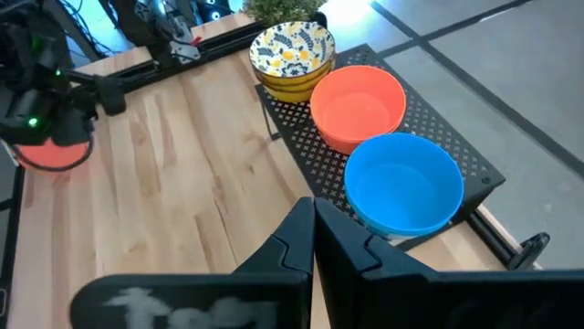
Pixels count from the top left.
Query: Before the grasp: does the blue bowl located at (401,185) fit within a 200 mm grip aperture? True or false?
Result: true
